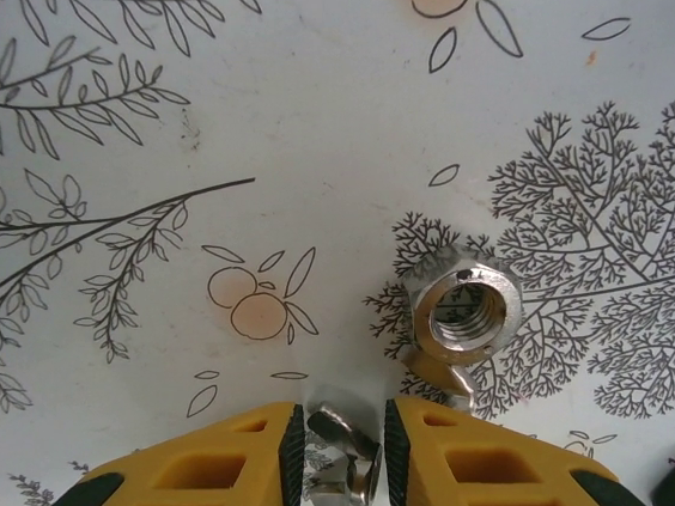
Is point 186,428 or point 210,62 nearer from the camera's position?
point 210,62

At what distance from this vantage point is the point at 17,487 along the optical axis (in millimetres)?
97

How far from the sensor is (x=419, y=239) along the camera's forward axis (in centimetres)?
8.3

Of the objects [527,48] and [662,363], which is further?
[662,363]

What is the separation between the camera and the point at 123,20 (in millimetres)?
67

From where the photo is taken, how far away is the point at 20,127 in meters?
0.071

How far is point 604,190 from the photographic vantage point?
82 millimetres

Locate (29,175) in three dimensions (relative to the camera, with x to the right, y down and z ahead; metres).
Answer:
(-0.049, -0.012, 0.074)

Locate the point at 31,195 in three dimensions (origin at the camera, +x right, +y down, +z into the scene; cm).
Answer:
(-4.9, -0.9, 7.5)

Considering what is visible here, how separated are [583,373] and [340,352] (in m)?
0.051

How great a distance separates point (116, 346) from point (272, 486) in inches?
1.60

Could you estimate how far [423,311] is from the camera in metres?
0.079

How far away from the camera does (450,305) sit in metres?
0.088

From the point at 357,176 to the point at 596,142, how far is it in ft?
0.135

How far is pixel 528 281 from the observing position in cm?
8.8

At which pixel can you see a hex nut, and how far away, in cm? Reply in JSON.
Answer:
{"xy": [464, 311], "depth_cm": 8.9}

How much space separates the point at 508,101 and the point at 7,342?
0.096m
